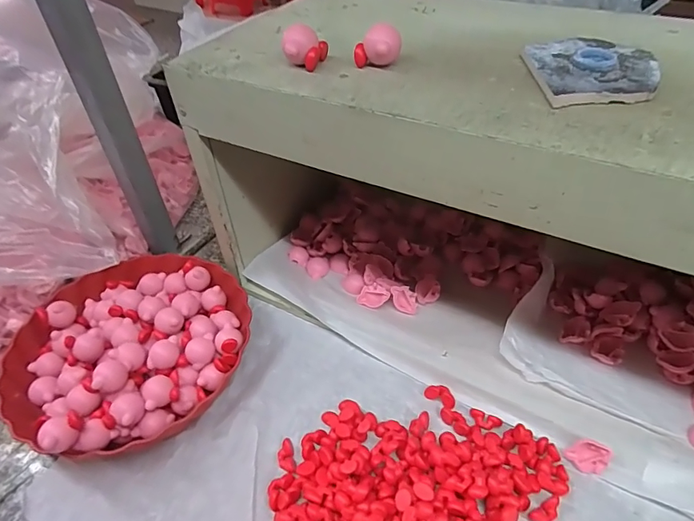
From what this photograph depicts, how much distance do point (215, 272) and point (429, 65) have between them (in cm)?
34.7

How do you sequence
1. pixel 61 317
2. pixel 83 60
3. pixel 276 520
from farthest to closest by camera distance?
pixel 61 317 > pixel 83 60 > pixel 276 520

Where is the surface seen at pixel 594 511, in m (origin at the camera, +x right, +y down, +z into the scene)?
(0.209, 0.213, 0.379)

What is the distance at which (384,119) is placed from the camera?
30.8 cm

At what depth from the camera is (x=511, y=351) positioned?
0.457 meters

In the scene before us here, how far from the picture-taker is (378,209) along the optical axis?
0.600 m

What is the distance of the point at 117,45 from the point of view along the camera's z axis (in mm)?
605

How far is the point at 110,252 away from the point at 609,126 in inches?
18.01

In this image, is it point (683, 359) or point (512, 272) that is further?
point (512, 272)

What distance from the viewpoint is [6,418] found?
417mm

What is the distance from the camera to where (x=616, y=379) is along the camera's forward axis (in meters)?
0.457

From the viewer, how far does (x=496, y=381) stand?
1.503ft

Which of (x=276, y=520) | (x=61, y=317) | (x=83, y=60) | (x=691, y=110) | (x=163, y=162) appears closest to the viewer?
(x=691, y=110)

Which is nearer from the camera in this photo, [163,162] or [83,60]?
[83,60]

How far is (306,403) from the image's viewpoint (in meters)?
0.466

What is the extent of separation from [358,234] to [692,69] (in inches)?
14.33

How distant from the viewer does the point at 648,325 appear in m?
0.465

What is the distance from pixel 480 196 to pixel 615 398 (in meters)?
0.287

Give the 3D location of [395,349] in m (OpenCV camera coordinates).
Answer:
(0.053, 0.098, 0.492)

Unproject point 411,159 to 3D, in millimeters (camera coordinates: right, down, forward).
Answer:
(46, -72, 318)

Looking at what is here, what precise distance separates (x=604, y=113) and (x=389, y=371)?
317 mm

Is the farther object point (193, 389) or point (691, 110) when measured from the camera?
point (193, 389)

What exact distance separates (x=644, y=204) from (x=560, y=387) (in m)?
0.242
